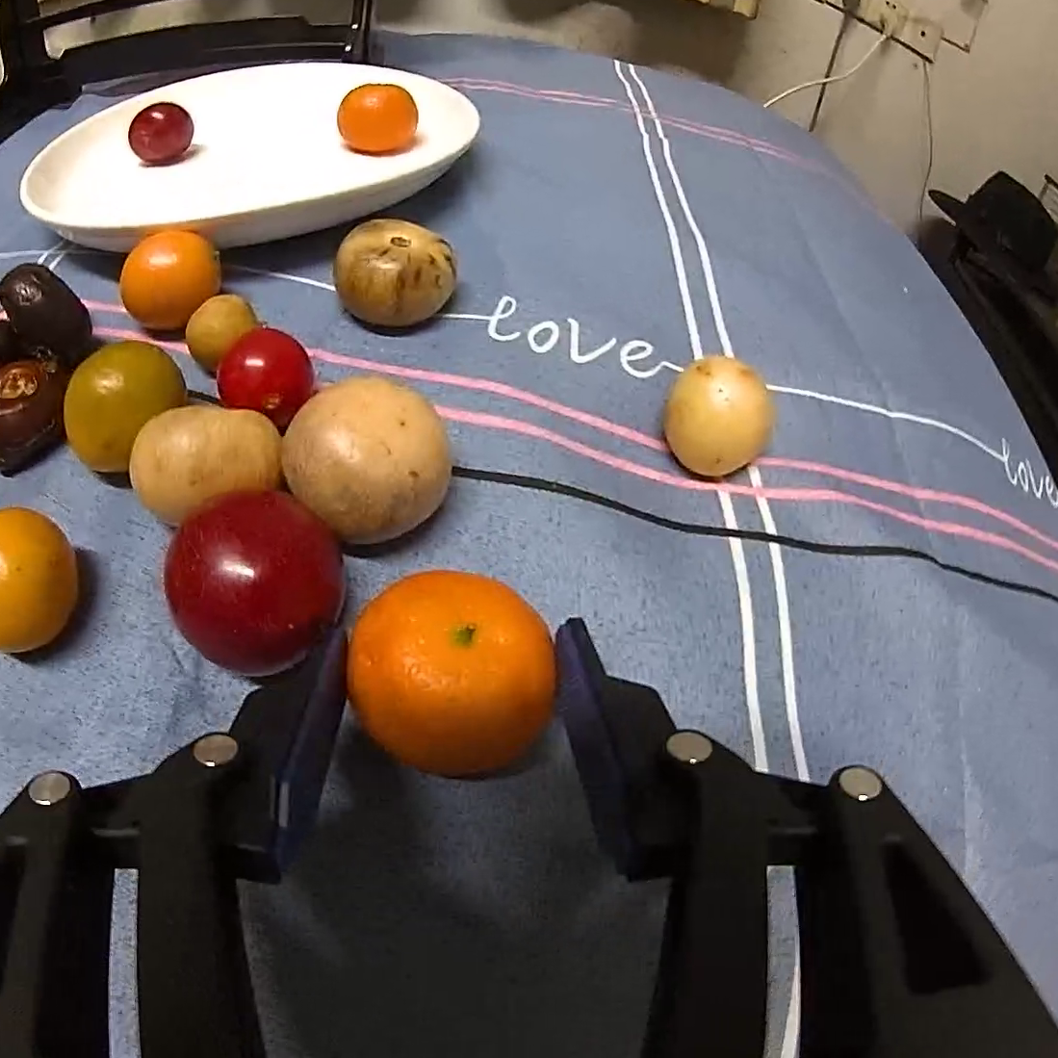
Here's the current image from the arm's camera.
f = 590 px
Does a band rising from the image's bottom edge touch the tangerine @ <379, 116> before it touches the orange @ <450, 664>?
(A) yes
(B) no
B
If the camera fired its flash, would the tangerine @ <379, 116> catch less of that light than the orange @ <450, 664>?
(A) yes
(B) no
A
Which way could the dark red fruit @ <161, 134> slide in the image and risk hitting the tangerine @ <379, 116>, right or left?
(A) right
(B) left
A
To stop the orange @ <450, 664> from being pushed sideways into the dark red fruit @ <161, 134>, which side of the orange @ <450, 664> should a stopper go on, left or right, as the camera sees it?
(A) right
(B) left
B
